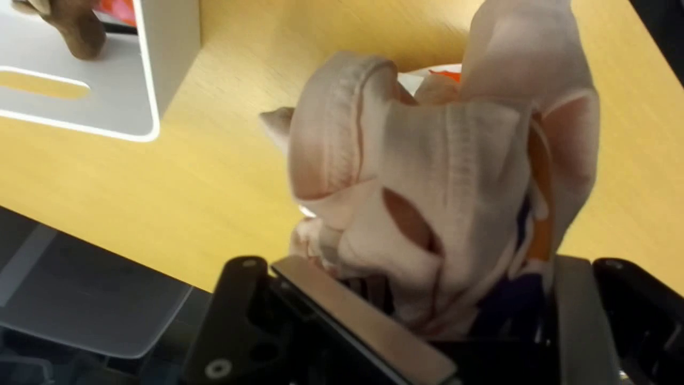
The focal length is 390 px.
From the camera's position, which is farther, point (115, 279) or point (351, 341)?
point (115, 279)

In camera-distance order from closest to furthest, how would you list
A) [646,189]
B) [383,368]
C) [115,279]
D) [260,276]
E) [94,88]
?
[383,368] < [260,276] < [94,88] < [646,189] < [115,279]

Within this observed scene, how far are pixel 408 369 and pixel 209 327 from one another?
0.049 m

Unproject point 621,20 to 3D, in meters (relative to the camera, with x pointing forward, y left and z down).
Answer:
(0.425, -0.301, -0.189)

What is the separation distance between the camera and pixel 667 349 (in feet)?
0.364

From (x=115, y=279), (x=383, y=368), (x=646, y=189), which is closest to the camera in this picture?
(x=383, y=368)

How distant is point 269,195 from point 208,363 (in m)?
0.607

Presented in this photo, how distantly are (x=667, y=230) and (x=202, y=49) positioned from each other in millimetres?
781

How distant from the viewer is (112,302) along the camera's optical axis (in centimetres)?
92.9

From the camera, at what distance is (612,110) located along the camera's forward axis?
505 millimetres

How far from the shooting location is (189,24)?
0.431 meters

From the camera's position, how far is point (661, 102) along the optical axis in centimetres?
49.3

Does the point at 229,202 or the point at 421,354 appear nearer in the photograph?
the point at 421,354

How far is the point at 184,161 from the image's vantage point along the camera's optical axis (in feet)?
2.094

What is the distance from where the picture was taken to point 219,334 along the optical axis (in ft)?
0.301

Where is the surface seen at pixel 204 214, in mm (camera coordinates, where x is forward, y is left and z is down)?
(733, 260, 37)

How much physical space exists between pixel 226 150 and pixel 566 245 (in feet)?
2.013

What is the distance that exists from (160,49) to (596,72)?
1.577ft

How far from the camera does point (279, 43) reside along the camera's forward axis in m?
0.476

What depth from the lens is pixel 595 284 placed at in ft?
0.364

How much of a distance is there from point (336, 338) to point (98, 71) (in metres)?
0.475

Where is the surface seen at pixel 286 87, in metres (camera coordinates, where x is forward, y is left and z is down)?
(0.519, 0.076, -0.142)

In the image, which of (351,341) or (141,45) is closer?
(351,341)
